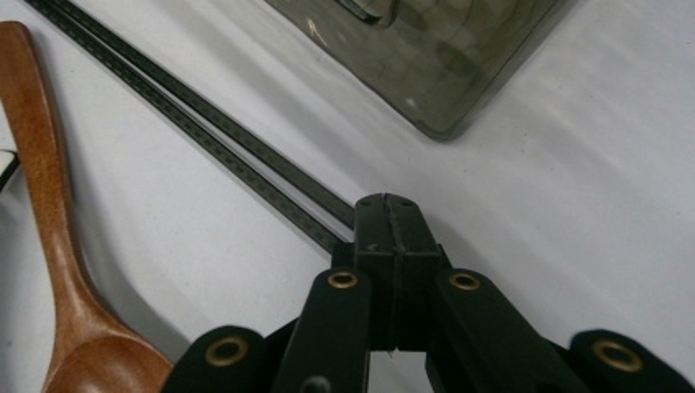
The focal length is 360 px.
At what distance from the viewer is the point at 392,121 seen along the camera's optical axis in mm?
129

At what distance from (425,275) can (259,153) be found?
0.07 metres

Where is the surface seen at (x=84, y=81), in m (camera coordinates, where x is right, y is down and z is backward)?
(-0.095, -0.042, -0.127)

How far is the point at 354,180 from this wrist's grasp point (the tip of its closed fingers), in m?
0.02

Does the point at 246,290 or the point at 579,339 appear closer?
the point at 579,339

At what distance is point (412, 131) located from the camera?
0.13m

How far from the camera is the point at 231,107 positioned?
12.7 cm

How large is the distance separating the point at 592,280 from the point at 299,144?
0.11 meters

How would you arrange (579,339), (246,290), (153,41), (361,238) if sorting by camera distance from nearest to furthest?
(579,339)
(361,238)
(246,290)
(153,41)

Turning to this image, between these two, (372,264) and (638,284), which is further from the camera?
(638,284)

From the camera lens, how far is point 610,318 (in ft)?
0.38

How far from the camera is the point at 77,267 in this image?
0.336 ft

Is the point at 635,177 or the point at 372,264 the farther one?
the point at 635,177

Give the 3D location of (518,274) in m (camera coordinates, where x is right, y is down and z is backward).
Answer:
(0.057, 0.026, -0.118)

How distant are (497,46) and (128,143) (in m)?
0.12

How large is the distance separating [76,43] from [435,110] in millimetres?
133

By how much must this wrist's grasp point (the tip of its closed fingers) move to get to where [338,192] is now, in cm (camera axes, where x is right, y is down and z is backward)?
(-1.2, -0.8, -0.9)

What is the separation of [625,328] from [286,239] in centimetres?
11.4

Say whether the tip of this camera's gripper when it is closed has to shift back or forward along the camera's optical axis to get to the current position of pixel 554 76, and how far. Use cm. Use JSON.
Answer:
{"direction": "forward", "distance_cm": 2.7}

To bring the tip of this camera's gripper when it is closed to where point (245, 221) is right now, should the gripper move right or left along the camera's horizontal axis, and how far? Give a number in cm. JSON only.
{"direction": "left", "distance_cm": 4.2}

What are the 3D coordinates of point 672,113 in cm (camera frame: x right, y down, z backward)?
(12.6, -3.2, -13.7)

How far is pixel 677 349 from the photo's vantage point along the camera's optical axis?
0.372 ft

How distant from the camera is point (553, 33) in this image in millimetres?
144

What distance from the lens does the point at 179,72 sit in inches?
5.11

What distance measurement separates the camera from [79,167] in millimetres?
119

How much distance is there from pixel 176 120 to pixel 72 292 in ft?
0.20

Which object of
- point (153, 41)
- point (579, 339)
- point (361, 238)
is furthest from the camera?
point (153, 41)
